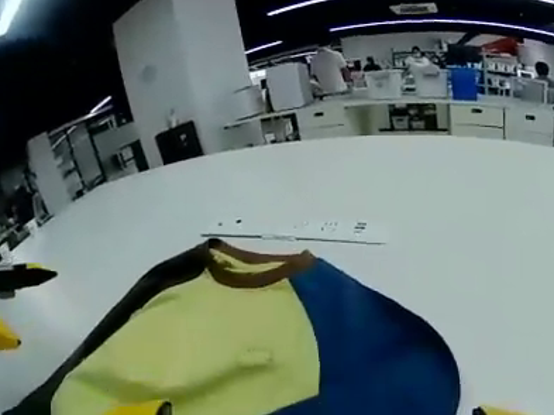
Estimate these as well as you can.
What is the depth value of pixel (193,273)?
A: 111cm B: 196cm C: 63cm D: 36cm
D
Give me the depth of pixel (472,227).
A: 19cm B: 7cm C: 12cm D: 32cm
D
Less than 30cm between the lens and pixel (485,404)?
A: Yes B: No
A
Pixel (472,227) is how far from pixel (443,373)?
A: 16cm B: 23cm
B
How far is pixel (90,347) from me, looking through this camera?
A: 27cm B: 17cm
A
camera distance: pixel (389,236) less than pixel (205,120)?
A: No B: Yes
B
